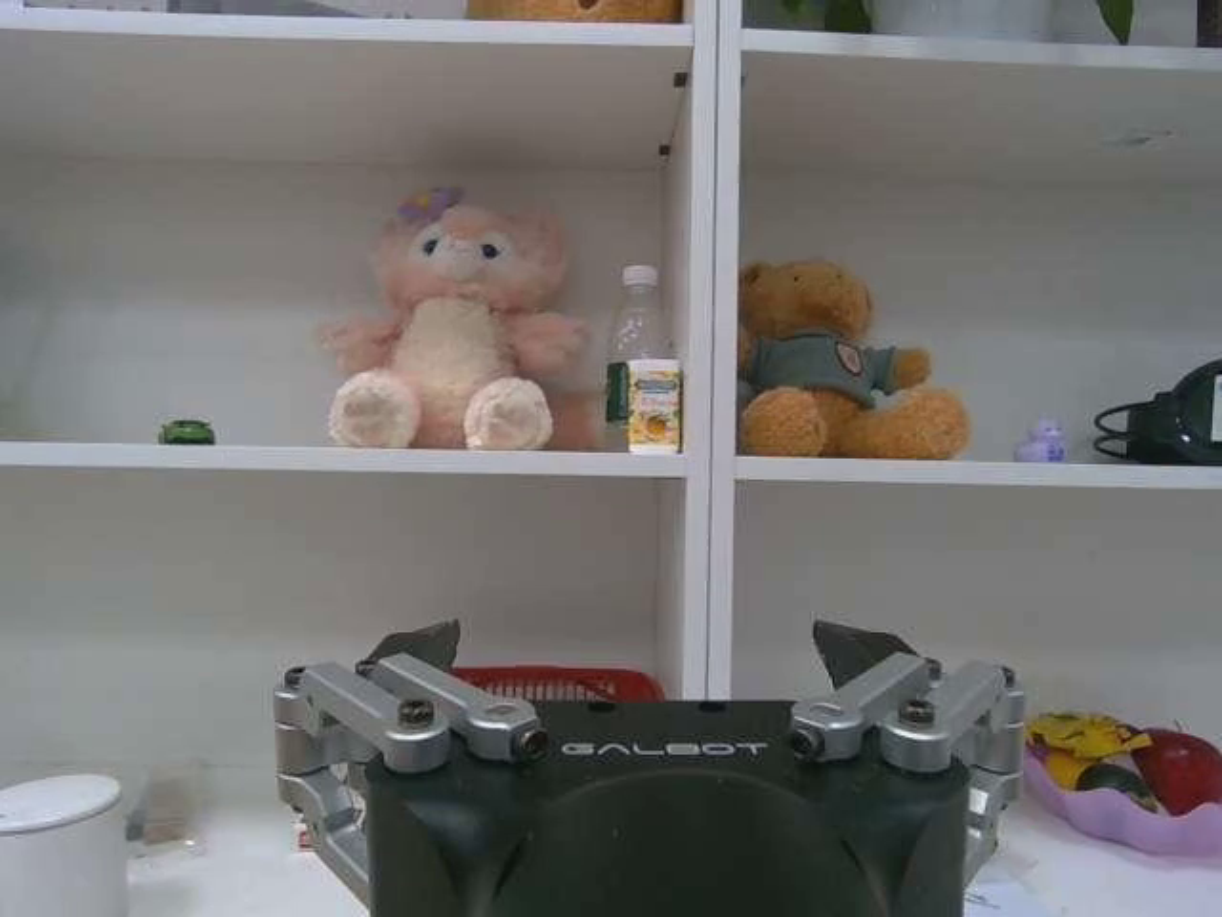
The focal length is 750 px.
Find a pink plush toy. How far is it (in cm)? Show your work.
Position in the image: (447, 371)
Endpoints: (342, 323), (567, 317)
Size in the image = sqrt((567 - 342)**2 + (323 - 317)**2) = 225 px
Physical size ~ 21.1 cm
Distance = focal length * physical size / size in the image = 750 * 21.1 / 225 = 70.3 cm
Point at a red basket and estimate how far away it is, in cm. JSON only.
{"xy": [531, 682], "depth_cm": 80.9}
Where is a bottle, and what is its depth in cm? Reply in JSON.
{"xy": [638, 333], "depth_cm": 69.4}
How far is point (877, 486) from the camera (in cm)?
83.3
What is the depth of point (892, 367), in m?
0.742
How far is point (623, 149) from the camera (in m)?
0.784
